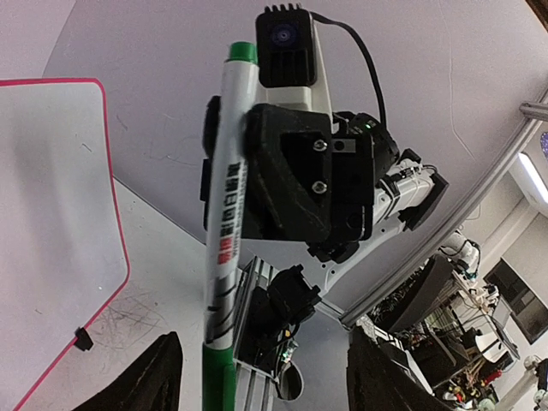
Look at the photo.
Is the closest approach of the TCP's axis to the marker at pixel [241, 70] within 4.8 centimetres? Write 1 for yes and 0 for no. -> 0
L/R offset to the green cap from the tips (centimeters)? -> The lateral move that lines the hand up with the green cap is 0.7 centimetres left.
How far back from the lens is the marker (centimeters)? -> The camera is separated from the marker by 7.7 centimetres.
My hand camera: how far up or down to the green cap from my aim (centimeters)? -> In gripper coordinates, the vertical delta from the gripper's pointing axis to the green cap is 9.3 centimetres up.
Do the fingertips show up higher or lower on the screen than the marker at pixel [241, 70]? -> The fingertips are lower in the frame.
